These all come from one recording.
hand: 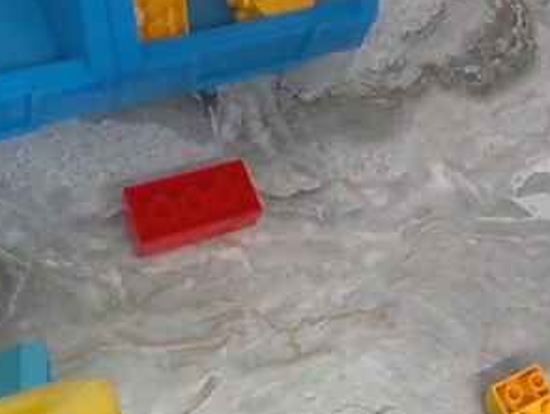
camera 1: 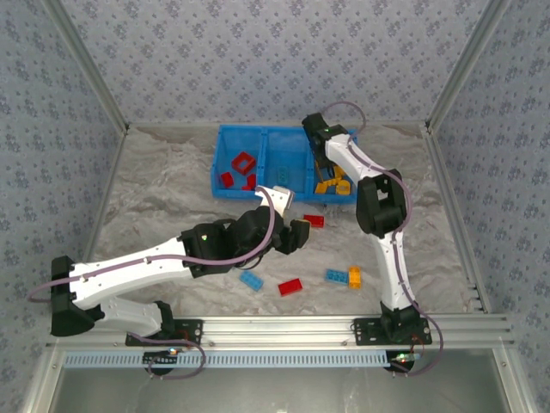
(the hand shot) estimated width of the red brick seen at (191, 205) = 36 mm
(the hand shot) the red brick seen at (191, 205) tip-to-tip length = 65 mm
